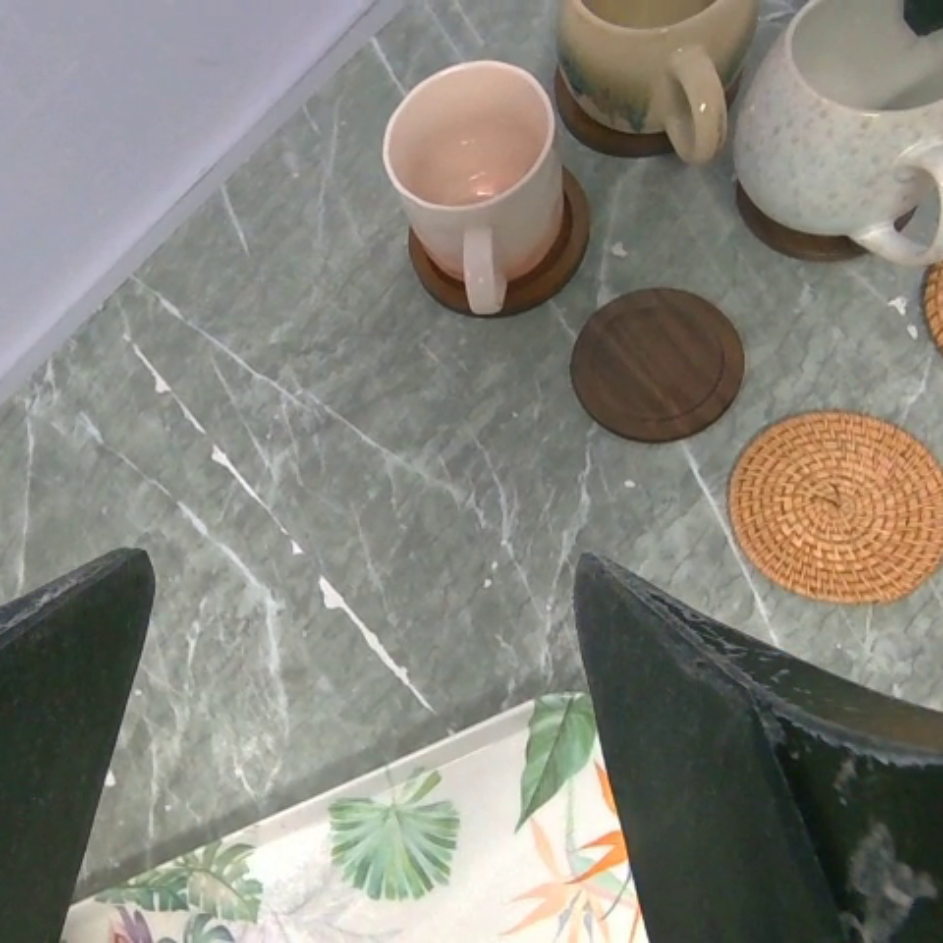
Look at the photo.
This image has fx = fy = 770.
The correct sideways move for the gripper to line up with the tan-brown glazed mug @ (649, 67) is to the right.
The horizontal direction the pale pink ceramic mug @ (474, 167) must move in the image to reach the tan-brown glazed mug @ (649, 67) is right.
